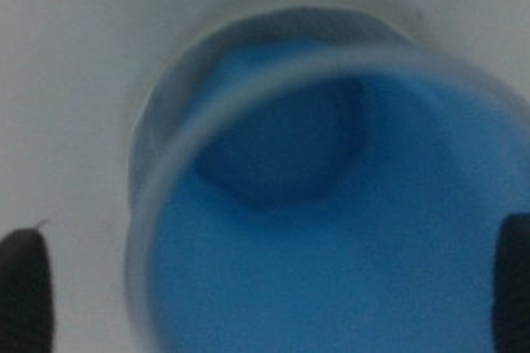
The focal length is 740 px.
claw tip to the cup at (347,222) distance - 8.1 cm
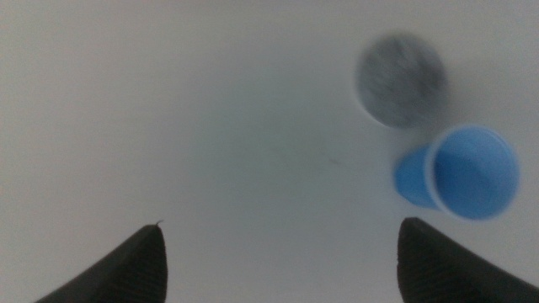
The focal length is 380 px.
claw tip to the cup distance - 23.4 cm
